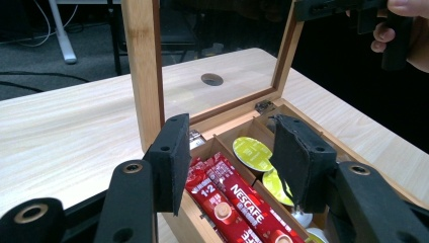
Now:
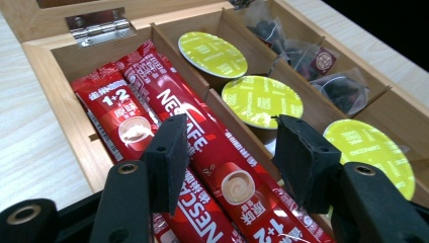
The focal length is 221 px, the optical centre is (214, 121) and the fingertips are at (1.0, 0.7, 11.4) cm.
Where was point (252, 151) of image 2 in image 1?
[287, 221]
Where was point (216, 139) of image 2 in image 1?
[268, 215]
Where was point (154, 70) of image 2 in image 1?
[226, 172]
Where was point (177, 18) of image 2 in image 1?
[228, 128]
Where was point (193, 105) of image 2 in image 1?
[249, 192]
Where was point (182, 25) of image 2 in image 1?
[230, 132]
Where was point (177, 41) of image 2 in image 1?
[232, 147]
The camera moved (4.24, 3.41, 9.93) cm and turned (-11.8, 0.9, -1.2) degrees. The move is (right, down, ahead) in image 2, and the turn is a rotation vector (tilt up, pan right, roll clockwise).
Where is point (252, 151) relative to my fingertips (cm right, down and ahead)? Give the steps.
In image 1: (287, 221)
Lens distortion: small
Corrected for the turn = (287, 221) rotated by (11.8, -0.9, 1.2) degrees = (277, 171)
Disparity in x = 277 - 252 = 25 px
Pixels from centre = 277 - 214 = 63 px
Depth = (focal length * move right - pixels from centre * move ahead) / disparity = (221 * 4.24 - 63 * 9.93) / 25 = (937.04 - 625.59) / 25 = 311.45 / 25 = 12.5 cm
Right of the camera = (x - centre x) * depth / focal length = (252 - 214) * 12.5 / 221 = 2.1 cm
Down from the camera = (y - centre y) * depth / focal length = (151 - 121) * 12.5 / 221 = 1.7 cm
From the fingertips = (right, down, depth) - fingertips = (2.1, 1.7, 12.5) - (1.0, 0.7, 11.4) = (1.1, 1.0, 1.1) cm
Would the fingertips close on that exact spot? maybe
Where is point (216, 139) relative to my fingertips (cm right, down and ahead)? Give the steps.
In image 1: (268, 215)
Lens distortion: small
Corrected for the turn = (268, 215) rotated by (11.8, -0.9, 1.2) degrees = (260, 166)
Disparity in x = 260 - 216 = 44 px
Pixels from centre = 260 - 214 = 46 px
Depth = (focal length * move right - pixels from centre * move ahead) / disparity = (221 * 4.24 - 46 * 9.93) / 44 = (937.04 - 456.78) / 44 = 480.26 / 44 = 10.9 cm
Right of the camera = (x - centre x) * depth / focal length = (216 - 214) * 10.9 / 221 = 0.1 cm
Down from the camera = (y - centre y) * depth / focal length = (139 - 121) * 10.9 / 221 = 0.9 cm
From the fingertips = (right, down, depth) - fingertips = (0.1, 0.9, 10.9) - (1.0, 0.7, 11.4) = (-0.9, 0.2, -0.5) cm
Would the fingertips close on that exact spot? yes
